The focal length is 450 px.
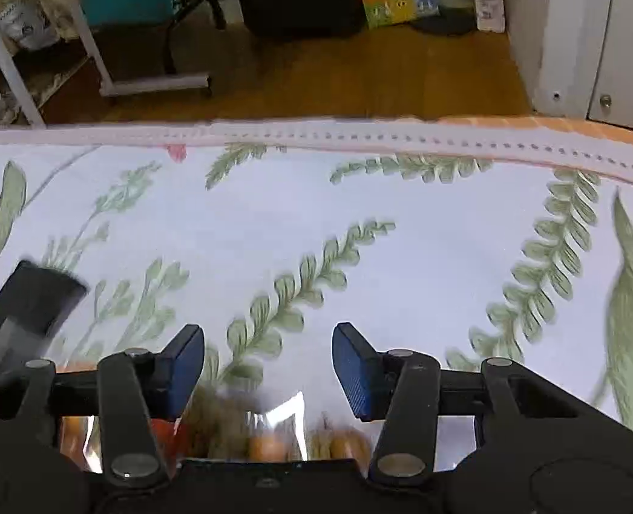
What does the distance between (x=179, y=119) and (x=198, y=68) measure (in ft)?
0.931

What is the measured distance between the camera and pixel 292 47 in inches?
52.00

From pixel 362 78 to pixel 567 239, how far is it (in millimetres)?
1066

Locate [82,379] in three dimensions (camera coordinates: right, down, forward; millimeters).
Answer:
(-48, 27, 83)

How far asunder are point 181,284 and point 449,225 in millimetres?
140

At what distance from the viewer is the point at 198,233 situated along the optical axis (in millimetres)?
247

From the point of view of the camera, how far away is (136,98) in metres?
1.235

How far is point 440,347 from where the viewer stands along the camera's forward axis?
182 mm

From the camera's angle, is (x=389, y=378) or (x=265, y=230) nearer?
(x=389, y=378)

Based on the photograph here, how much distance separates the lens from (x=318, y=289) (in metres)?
0.211

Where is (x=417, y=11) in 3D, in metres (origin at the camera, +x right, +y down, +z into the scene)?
(0.354, -0.805, 1.316)

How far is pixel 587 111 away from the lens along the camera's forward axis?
933mm

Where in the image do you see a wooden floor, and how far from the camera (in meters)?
[364, 74], 1.176 meters

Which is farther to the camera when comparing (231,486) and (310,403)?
(310,403)

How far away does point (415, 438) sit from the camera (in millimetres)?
66

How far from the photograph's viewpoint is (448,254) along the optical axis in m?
0.212

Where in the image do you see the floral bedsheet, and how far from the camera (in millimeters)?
(394, 208), 237 millimeters

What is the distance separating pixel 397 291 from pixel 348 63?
1170mm

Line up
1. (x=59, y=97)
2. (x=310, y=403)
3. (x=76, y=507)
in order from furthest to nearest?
(x=59, y=97)
(x=310, y=403)
(x=76, y=507)

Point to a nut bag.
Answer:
(266, 437)
